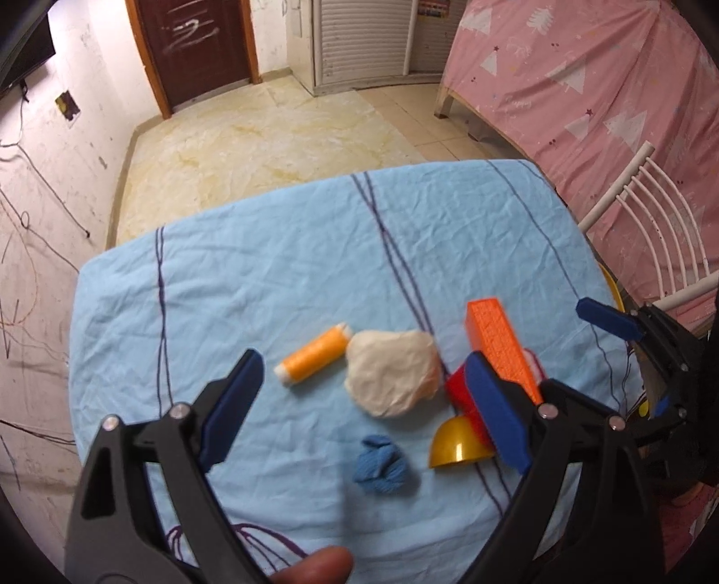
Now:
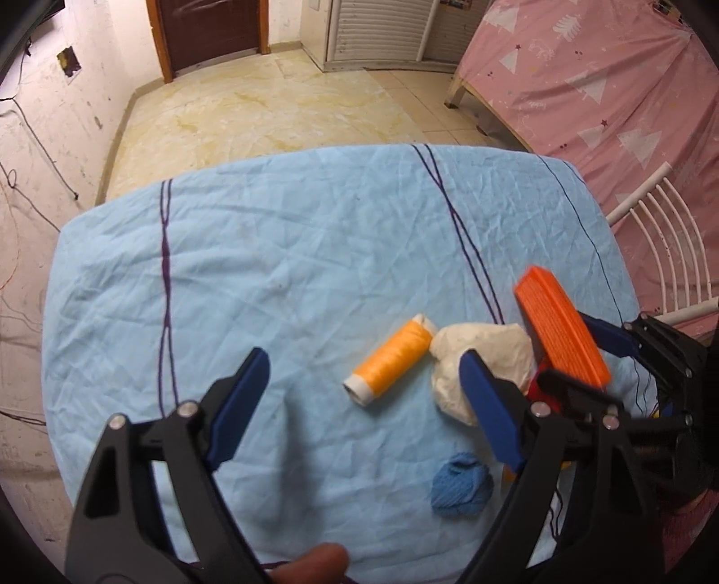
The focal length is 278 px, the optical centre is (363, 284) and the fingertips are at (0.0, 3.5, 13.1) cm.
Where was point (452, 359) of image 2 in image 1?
[354, 362]
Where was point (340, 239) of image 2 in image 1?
[284, 265]
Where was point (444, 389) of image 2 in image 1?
[349, 385]
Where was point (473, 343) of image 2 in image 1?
[367, 350]
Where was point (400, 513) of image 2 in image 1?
[334, 487]
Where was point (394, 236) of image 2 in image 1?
[327, 258]
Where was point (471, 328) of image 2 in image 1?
[368, 336]
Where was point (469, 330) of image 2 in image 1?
[366, 338]
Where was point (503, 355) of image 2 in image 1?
[395, 360]
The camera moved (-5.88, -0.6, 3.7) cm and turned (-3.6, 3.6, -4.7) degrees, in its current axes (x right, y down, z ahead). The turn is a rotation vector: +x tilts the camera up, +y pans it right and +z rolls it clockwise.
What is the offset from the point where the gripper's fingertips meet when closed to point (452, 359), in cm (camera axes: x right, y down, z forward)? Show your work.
Match in image 1: (354, 362)
Lens distortion: small
With the camera's turn undone = (354, 362) rotated by (3.6, -3.6, 4.7) degrees = (331, 342)
Disparity in x = 331 - 452 = -121 px
Pixels from centre = 331 - 363 = -32 px
Depth = (focal length * move right - pixels from centre * move ahead) / disparity = (278 * (-5.88) - (-32) * 3.7) / (-121) = (-1634.64 - (-118.4)) / (-121) = -1516.24 / (-121) = 12.5 cm
Right of the camera ≈ 4.3 cm
Down from the camera ≈ 3.6 cm
Offset = (right, down, depth) - fingertips = (4.3, 3.6, 12.5) - (0.0, 3.5, 13.1) = (4.3, 0.1, -0.6) cm
Between the fingers? maybe
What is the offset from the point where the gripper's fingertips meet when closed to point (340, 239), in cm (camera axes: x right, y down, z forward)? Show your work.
Match in image 1: (284, 265)
Lens distortion: small
With the camera's turn undone = (284, 265) rotated by (3.6, -3.6, 4.7) degrees = (267, 239)
Disparity in x = 267 - 340 = -73 px
Pixels from centre = 267 - 363 = -96 px
Depth = (focal length * move right - pixels from centre * move ahead) / disparity = (278 * (-5.88) - (-96) * 3.7) / (-73) = (-1634.64 - (-355.2)) / (-73) = -1279.44 / (-73) = 17.5 cm
Right of the camera = (x - centre x) * depth / focal length = (340 - 363) * 17.5 / 278 = -1.4 cm
Down from the camera = (y - centre y) * depth / focal length = (239 - 284) * 17.5 / 278 = -2.8 cm
Offset = (right, down, depth) - fingertips = (-1.4, -2.8, 17.5) - (0.0, 3.5, 13.1) = (-1.4, -6.3, 4.4) cm
Between the fingers? no
